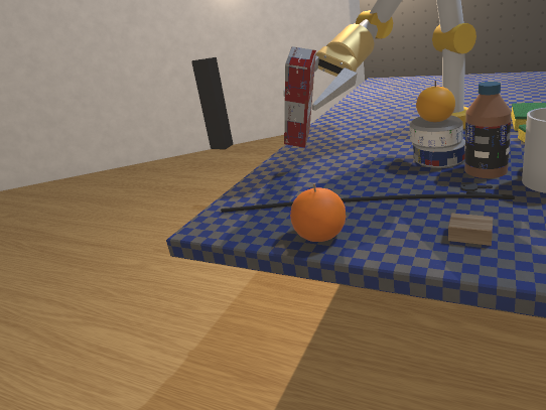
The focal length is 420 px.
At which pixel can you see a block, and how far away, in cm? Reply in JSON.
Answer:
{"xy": [470, 229], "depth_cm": 46.9}

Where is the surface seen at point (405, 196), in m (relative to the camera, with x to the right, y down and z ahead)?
(0.190, -0.011, 0.593)

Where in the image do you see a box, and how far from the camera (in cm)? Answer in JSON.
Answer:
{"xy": [298, 95], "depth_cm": 66.5}

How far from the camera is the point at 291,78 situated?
640 mm

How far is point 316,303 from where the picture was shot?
4.567 feet

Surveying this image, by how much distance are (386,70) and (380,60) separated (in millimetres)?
36

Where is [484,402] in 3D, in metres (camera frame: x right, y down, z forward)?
(0.493, 0.459, 0.991)

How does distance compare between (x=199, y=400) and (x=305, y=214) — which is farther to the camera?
(x=199, y=400)

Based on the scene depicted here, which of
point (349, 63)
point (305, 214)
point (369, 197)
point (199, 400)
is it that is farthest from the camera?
point (199, 400)

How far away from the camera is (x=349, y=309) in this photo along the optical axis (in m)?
1.341

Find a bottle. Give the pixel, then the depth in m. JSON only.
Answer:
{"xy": [488, 133], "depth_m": 0.581}

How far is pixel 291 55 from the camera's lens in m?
0.631

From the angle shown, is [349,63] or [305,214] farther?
[349,63]

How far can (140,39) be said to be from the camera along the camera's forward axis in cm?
262.2

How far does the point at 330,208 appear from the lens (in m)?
0.499

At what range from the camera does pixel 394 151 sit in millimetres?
764

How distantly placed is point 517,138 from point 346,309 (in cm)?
78.8

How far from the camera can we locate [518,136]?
0.724m

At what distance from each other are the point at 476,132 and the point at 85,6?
258.6 centimetres

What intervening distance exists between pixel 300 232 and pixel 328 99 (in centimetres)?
29.5
